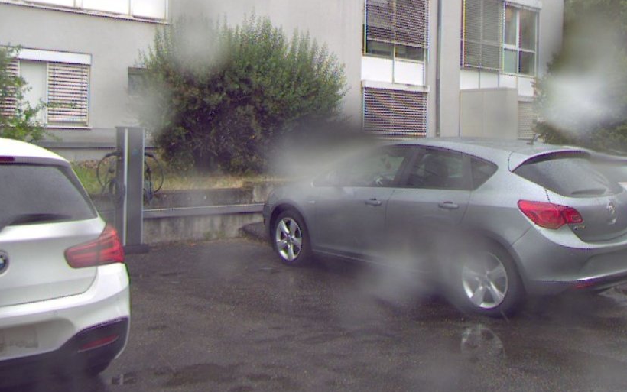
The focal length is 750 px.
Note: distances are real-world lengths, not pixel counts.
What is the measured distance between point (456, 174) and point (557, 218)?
1000 millimetres

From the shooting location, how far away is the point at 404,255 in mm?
7320

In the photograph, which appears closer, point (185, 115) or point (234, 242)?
point (234, 242)

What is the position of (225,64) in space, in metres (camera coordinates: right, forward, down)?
(-1.36, 11.44, -1.94)

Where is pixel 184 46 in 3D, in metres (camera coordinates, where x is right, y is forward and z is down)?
(-2.01, 11.44, -2.22)

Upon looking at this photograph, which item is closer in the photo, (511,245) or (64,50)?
(511,245)

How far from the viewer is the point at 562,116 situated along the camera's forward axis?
20.9 meters

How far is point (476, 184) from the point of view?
670 cm

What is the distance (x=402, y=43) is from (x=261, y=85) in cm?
1175

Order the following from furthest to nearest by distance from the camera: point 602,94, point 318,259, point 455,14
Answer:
point 455,14 → point 602,94 → point 318,259

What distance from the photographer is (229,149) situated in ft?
41.1

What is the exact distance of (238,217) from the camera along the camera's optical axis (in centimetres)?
1067

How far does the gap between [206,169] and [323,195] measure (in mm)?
4282

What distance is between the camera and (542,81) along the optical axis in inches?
877

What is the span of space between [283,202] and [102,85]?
762 cm

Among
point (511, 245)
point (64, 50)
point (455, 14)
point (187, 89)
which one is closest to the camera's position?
point (511, 245)

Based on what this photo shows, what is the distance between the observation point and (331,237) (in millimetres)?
8177

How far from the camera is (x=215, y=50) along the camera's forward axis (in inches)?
455

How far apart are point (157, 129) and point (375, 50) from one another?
1021 cm

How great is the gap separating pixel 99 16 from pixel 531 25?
647 inches

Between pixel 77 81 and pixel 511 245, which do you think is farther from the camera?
pixel 77 81

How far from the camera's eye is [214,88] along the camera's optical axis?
37.8ft

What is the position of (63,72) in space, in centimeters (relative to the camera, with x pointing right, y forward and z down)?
(-491, 1441, -231)
